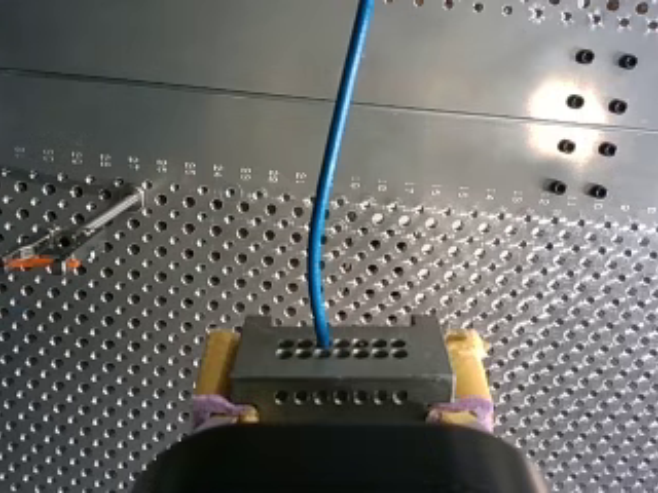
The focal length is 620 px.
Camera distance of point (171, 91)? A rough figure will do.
0.43 meters from the camera.
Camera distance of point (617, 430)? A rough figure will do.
0.51 meters from the camera.
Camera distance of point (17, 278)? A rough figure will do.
0.47 meters from the camera.
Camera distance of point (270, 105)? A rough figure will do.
0.44 meters from the camera.
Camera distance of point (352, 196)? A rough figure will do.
0.45 meters from the camera.
